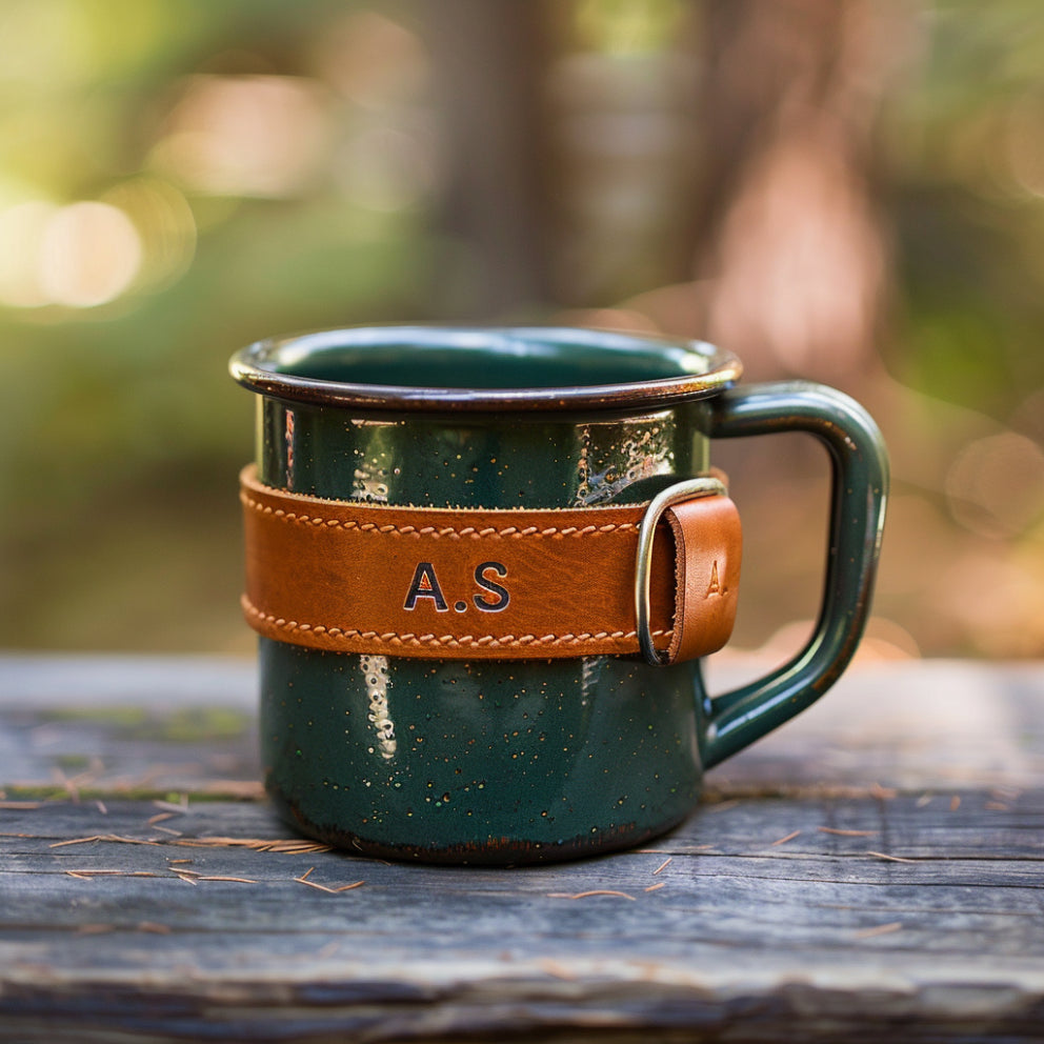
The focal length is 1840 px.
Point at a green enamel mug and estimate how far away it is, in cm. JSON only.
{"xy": [488, 705], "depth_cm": 29.9}
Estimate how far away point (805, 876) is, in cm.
31.0
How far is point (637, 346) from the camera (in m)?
0.342
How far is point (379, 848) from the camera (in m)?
0.309
